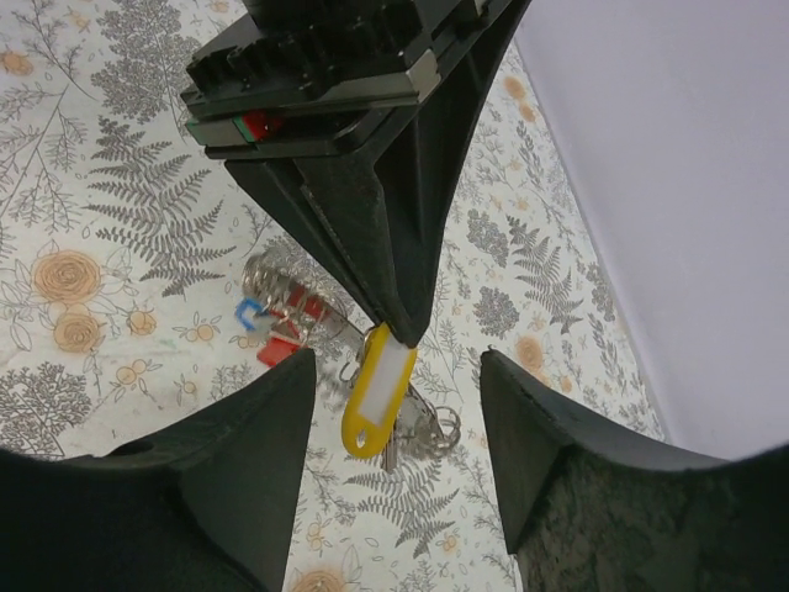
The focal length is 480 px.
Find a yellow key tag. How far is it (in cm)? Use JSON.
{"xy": [387, 364], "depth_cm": 15.9}
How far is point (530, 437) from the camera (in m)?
0.093
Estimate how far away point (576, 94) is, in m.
0.669
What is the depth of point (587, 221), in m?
0.664
